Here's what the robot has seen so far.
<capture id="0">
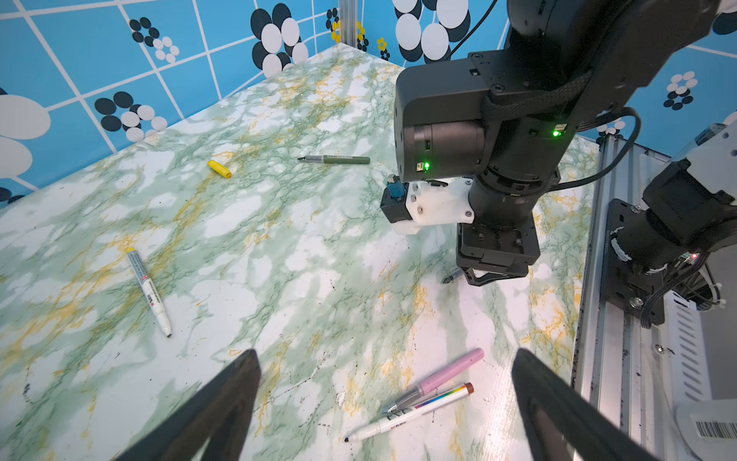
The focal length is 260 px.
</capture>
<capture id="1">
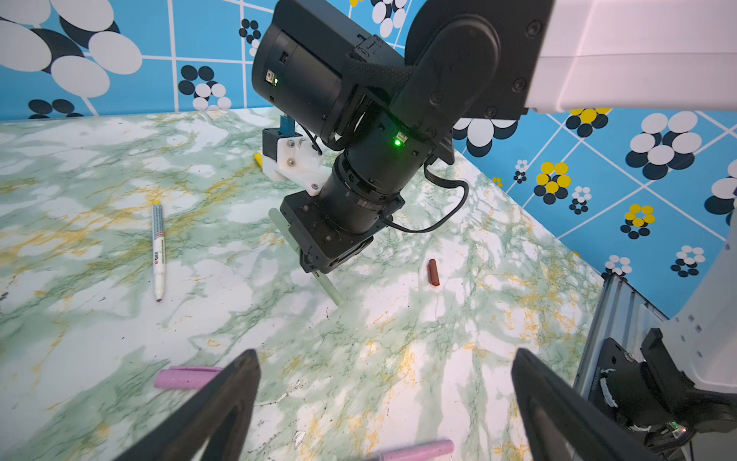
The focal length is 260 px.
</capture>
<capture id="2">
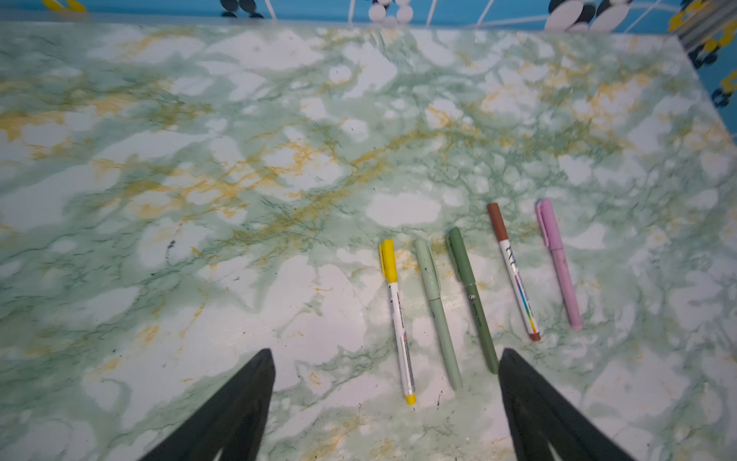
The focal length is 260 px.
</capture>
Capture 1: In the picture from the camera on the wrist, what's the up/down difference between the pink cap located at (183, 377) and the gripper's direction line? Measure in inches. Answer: Shift 5.3 inches down to line up.
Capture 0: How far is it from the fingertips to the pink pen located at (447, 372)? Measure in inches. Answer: The gap is 8.3 inches.
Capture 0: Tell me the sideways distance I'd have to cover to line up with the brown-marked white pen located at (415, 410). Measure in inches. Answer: 1.2 inches to the right.
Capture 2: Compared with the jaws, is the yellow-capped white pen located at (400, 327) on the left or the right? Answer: From what I can see, right.
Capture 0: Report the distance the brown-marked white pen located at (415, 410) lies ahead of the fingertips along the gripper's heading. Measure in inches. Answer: 3.1 inches more.
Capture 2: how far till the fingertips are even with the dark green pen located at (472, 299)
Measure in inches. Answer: 5.3 inches ahead.
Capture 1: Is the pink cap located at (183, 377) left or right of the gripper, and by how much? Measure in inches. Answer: 6.9 inches to the left, more or less.
